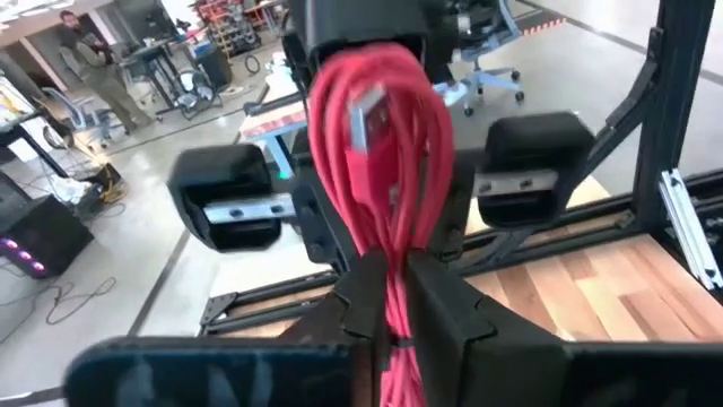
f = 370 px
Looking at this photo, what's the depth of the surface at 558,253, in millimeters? Its depth is about 560 millimeters.
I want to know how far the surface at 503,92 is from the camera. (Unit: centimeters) 302.5 centimeters.
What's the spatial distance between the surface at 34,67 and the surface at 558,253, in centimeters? About 568.8 centimeters, straight-line.
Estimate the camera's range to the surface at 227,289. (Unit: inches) Maybe 28.6 inches.
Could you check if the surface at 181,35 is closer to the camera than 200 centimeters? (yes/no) no
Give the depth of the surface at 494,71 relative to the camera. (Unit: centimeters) Maybe 318.2 centimeters.
